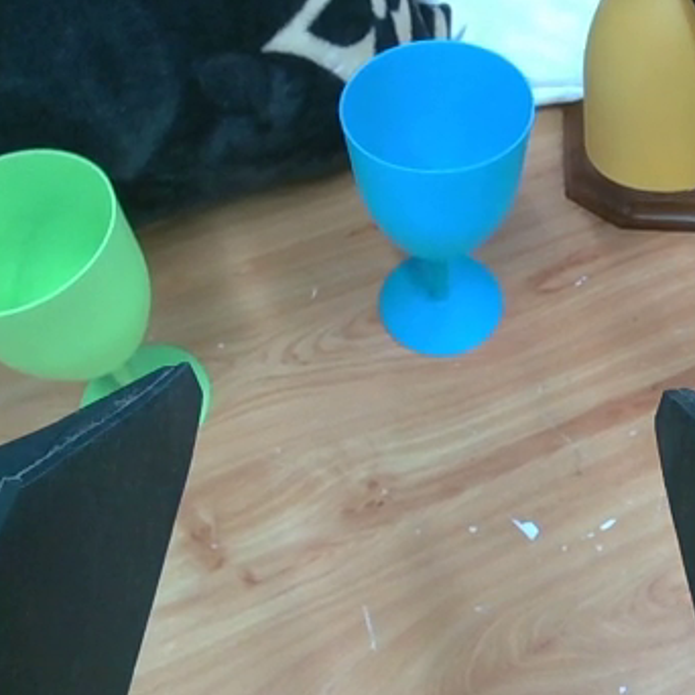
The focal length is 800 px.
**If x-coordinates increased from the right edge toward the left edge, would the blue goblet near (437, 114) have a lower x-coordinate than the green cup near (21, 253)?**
Yes.

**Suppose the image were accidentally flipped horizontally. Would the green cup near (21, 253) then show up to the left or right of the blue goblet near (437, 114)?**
Right.

